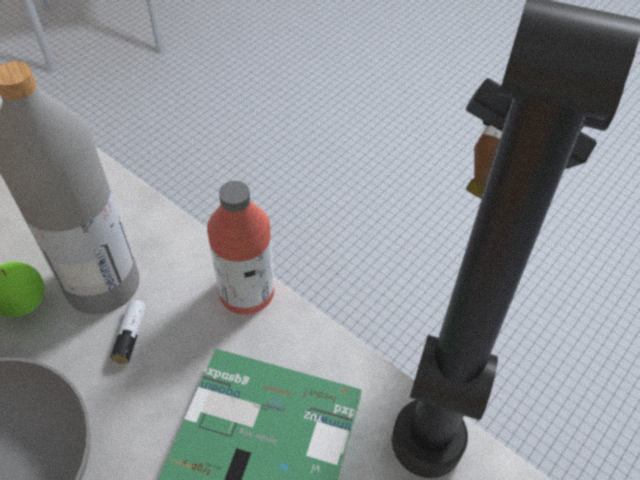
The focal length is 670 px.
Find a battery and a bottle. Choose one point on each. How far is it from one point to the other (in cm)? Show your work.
Battery: pixel (128, 332), depth ≈ 73.8 cm
Bottle: pixel (241, 251), depth ≈ 68.0 cm
Gap across the image ≈ 15.9 cm
Depth gap = 73.8 − 68.0 = 5.8 cm
Distance = √(gap across the image² + depth gap²) = √(15.9² + 5.8²) = 16.9 cm
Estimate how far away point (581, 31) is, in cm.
34.9
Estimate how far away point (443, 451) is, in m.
0.649
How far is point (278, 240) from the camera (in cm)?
193.5
